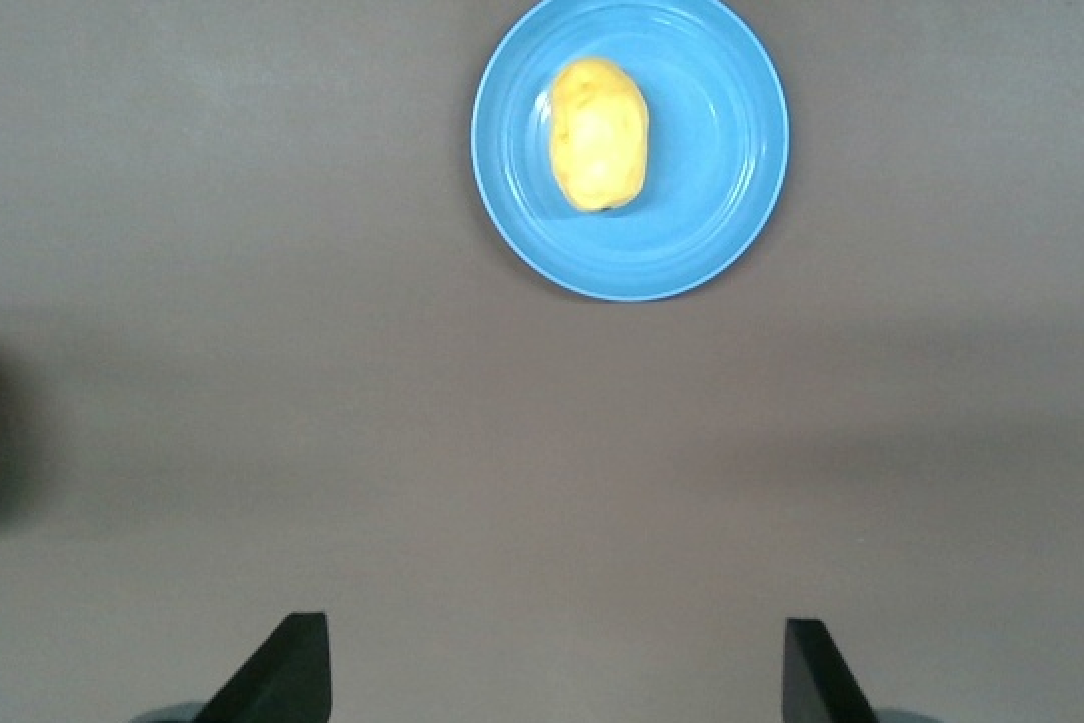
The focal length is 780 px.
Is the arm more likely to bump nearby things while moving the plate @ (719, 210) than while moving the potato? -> yes
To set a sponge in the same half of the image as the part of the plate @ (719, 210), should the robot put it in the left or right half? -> right
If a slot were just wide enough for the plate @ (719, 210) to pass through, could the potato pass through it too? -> yes
